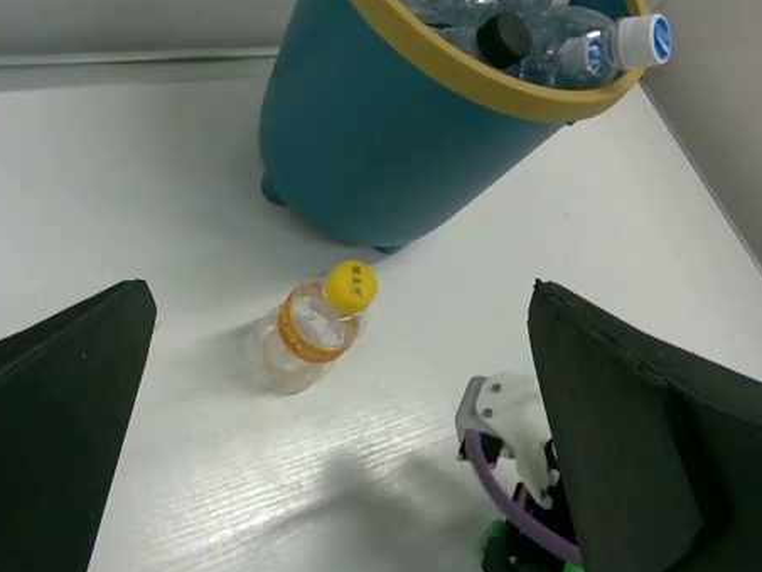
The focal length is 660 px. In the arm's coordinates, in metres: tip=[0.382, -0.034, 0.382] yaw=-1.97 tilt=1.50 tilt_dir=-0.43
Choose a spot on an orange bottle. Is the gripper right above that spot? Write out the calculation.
Orange bottle: pixel (307, 334)
Going straight down, the gripper lands at: (155, 549)
Gap right in the picture ≈ 0.071 m
Gap up in the picture ≈ 0.124 m
Picture right, in the arm's axes = (cos(yaw), sin(yaw)) = (cos(-1.97), sin(-1.97)) = (-0.389, -0.921)
Picture up, in the arm's axes = (-sin(yaw), cos(yaw)) = (0.921, -0.389)
Move = gap right × picture right + gap up × picture up = 0.071 × (-0.389, -0.921) + 0.124 × (0.921, -0.389) = (0.087, -0.114) m
Goal = tip + move = (0.382, -0.034) + (0.087, -0.114) = (0.469, -0.148) m
Distance to move = √(0.087² + (-0.114)²) = 0.143 m
Lined up (within 0.02 m)? 0.143 ≥ 0.02, so no
